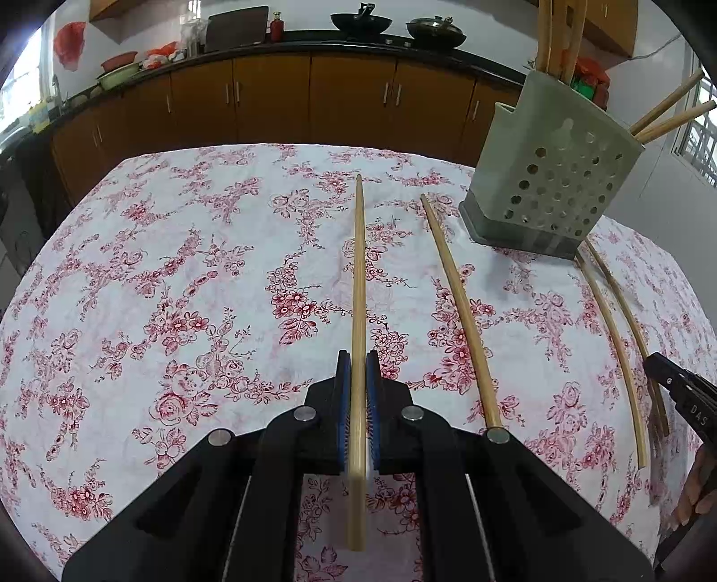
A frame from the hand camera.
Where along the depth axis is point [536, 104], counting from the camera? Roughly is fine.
4 inches from the camera.

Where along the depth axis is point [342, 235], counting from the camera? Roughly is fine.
8 inches from the camera.

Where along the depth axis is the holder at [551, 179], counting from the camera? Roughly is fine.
6 inches from the camera.

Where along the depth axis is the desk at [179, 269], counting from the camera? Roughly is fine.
6 inches from the camera.

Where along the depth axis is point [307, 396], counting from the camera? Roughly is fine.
4 inches from the camera.

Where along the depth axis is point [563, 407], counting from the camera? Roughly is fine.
5 inches from the camera.

